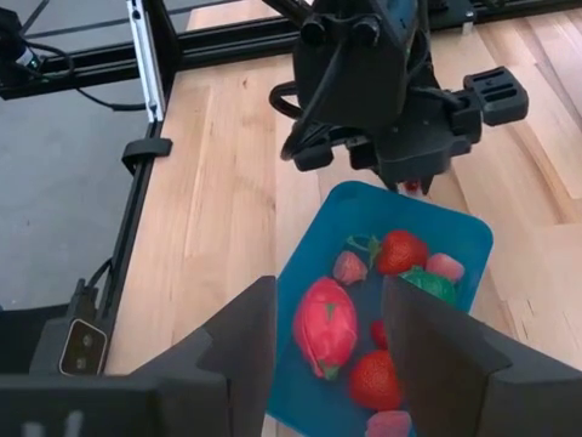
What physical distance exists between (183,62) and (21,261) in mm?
1335

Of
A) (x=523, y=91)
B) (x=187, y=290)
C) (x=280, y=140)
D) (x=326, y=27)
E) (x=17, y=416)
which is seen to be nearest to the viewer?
(x=17, y=416)

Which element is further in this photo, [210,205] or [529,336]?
[210,205]

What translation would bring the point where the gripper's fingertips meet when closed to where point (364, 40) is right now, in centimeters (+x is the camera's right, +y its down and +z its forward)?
(2.2, -10.4, 7.7)

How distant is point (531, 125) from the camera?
1.352ft

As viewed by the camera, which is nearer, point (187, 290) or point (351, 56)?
point (351, 56)

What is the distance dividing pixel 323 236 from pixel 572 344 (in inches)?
8.06

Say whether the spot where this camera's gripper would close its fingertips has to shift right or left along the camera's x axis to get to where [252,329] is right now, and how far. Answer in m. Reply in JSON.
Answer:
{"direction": "left", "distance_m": 0.020}

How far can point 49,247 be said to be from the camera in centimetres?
152.6

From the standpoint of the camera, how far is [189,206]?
0.427m

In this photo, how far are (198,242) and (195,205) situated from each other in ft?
0.159

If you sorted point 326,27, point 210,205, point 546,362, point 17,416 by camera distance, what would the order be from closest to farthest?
point 17,416
point 546,362
point 326,27
point 210,205

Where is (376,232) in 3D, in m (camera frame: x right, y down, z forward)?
(0.073, 0.012, 0.333)

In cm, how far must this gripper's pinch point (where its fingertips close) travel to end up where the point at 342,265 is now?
22.5

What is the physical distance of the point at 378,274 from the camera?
1.069 ft

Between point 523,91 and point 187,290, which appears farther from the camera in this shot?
point 187,290

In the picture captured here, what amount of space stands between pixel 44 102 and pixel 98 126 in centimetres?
49.3

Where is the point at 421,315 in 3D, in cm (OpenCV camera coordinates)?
(2.7, 2.0, 7.9)

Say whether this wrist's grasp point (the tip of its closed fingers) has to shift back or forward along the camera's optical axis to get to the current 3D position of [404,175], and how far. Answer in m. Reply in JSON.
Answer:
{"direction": "forward", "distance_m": 0.156}

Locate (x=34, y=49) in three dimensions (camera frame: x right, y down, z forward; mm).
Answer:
(-395, -261, 610)

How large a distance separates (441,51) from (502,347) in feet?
1.748

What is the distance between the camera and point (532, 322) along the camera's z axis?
11.79 inches

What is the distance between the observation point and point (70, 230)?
1.556 meters

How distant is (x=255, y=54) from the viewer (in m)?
0.567

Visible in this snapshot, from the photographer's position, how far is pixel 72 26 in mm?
2740

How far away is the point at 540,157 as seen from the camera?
15.25 inches

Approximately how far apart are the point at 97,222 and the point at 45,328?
1373 mm
